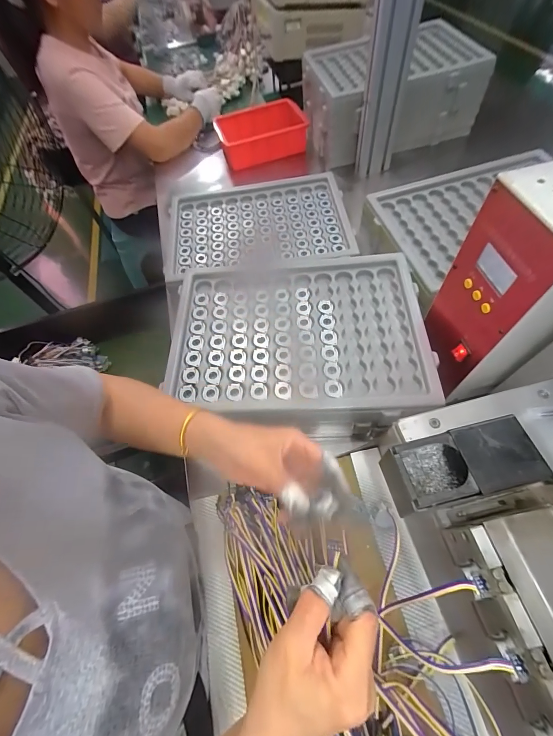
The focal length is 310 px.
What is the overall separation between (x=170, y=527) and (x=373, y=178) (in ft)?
3.13

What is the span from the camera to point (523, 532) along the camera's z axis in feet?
1.03

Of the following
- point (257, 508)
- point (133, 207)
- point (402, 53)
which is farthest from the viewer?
point (133, 207)

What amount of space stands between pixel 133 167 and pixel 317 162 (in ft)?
2.01

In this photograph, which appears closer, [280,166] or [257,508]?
[257,508]

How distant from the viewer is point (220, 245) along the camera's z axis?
67.6 cm

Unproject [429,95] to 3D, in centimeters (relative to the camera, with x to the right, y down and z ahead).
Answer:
(38.0, -67.8, 76.7)

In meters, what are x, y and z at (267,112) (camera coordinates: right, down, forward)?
(-0.028, -0.776, 0.937)

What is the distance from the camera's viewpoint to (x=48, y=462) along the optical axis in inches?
8.22

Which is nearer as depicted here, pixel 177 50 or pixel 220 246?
pixel 220 246

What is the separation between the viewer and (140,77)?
1145 mm

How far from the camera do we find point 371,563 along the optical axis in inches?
14.82

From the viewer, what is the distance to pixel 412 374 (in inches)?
17.71

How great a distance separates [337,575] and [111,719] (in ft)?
0.49

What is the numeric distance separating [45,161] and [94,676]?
6.752ft

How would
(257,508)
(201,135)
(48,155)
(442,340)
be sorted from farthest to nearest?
1. (48,155)
2. (201,135)
3. (442,340)
4. (257,508)

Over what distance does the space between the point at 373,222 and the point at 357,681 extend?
68.2 centimetres

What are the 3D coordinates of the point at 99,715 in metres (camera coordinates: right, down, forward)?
(-0.098, 0.192, 0.171)

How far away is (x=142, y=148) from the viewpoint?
37.36 inches

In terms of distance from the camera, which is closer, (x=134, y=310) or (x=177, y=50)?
(x=134, y=310)

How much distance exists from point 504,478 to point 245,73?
181.1 centimetres

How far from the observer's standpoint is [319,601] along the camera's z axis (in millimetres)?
200

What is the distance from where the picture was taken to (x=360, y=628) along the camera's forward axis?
7.48 inches
